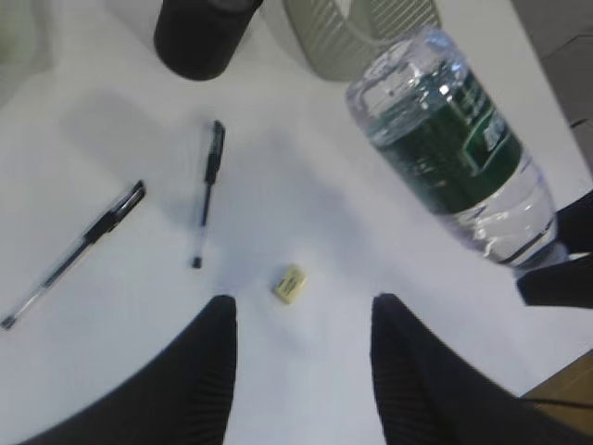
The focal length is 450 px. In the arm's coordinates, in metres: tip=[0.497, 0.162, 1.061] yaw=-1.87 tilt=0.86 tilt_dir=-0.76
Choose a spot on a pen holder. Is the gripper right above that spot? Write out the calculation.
Pen holder: at (198, 32)
Going straight down, the gripper lands at: (129, 367)
Offset right in the picture ≈ 0.011 m
Offset up in the picture ≈ 0.284 m
Picture right, in the arm's axes = (cos(yaw), sin(yaw)) = (cos(-1.87), sin(-1.87)) = (-0.295, -0.956)
Picture up, in the arm's axes = (-sin(yaw), cos(yaw)) = (0.956, -0.295)
Move = offset right × picture right + offset up × picture up = 0.011 × (-0.295, -0.956) + 0.284 × (0.956, -0.295) = (0.268, -0.094) m
Target = tip + move = (0.497, 0.162) + (0.268, -0.094) = (0.765, 0.068) m
Distance to move = √(0.268² + (-0.094)²) = 0.284 m
Lined up (within 0.02 m)? 0.284 ≥ 0.02, so no
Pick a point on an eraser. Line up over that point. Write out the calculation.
Eraser: at (289, 287)
Going straight down, the gripper lands at: (129, 367)
Offset right in the picture ≈ 0.134 m
Offset up in the picture ≈ 0.075 m
Picture right, in the arm's axes = (cos(yaw), sin(yaw)) = (cos(-1.87), sin(-1.87)) = (-0.295, -0.956)
Picture up, in the arm's axes = (-sin(yaw), cos(yaw)) = (0.956, -0.295)
Move = offset right × picture right + offset up × picture up = 0.134 × (-0.295, -0.956) + 0.075 × (0.956, -0.295) = (0.032, -0.150) m
Target = tip + move = (0.497, 0.162) + (0.032, -0.150) = (0.529, 0.012) m
Distance to move = √(0.032² + (-0.150)²) = 0.153 m
Lined up to begin with (within 0.02 m)? 0.153 ≥ 0.02, so no
